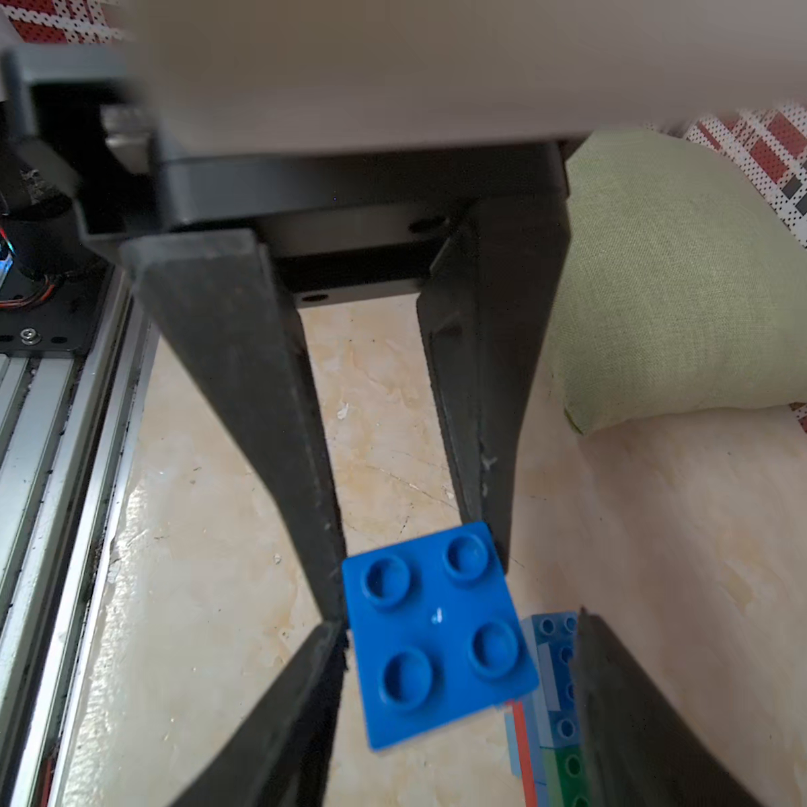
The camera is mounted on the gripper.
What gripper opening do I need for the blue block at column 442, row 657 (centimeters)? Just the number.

3.1

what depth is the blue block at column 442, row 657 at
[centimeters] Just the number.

8.5

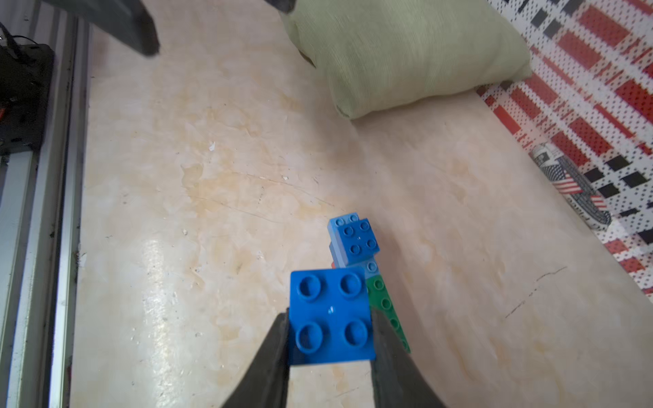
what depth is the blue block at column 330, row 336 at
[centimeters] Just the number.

8.7

